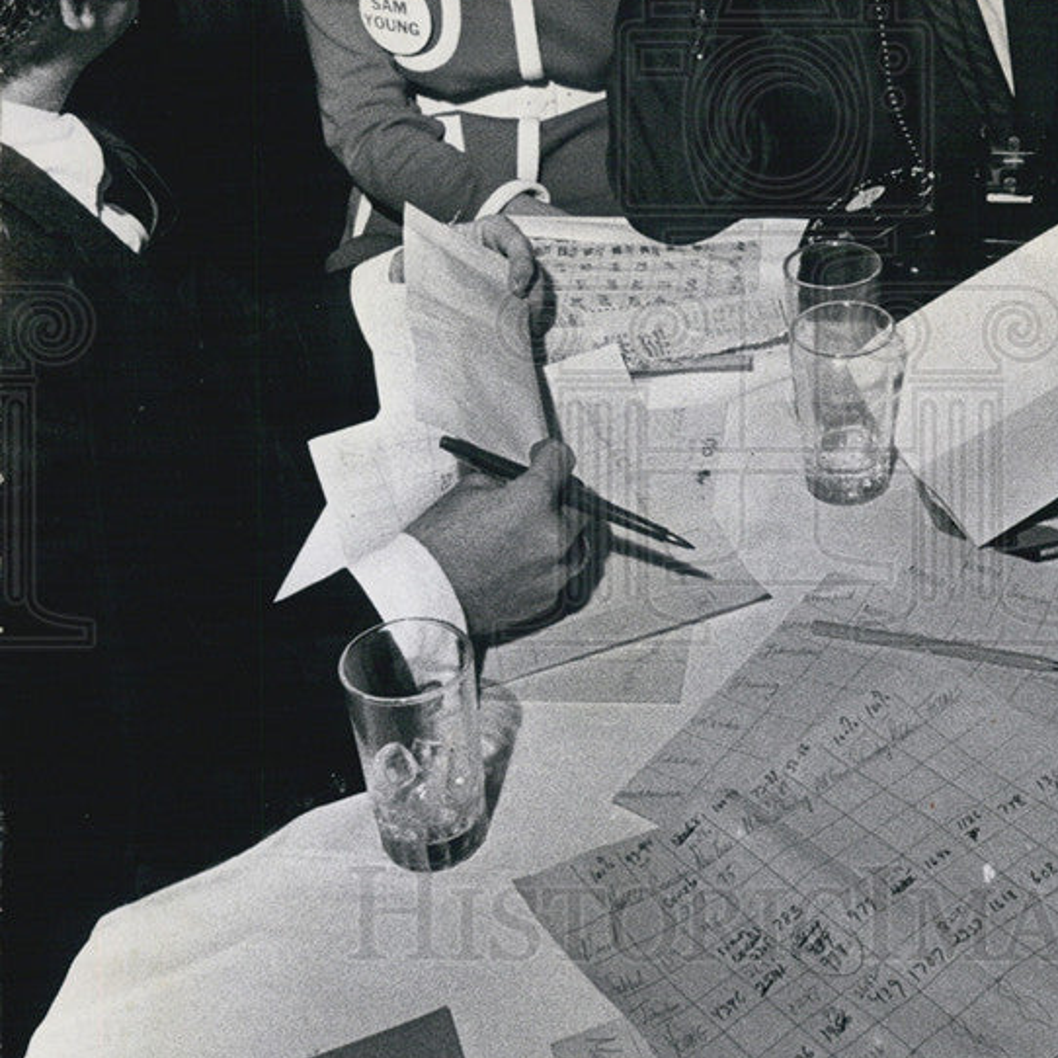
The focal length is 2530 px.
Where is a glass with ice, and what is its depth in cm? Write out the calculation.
Location: (418, 738)
Endpoints: (401, 621), (440, 871)
Apparent size = √((440 - 401)² + (871 - 621)²) = 253 px
Actual size ≈ 12.0 cm
Distance from the camera = focal length · actual size / apparent size = 2530 · 12.0 / 253 = 120.0 cm
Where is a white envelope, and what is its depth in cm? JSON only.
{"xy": [1055, 367], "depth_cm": 139.3}
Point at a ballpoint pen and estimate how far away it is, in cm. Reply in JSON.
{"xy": [939, 647], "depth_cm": 126.7}
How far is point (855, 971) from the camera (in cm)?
113.3
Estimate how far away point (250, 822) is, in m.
1.23
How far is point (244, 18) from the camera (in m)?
1.48
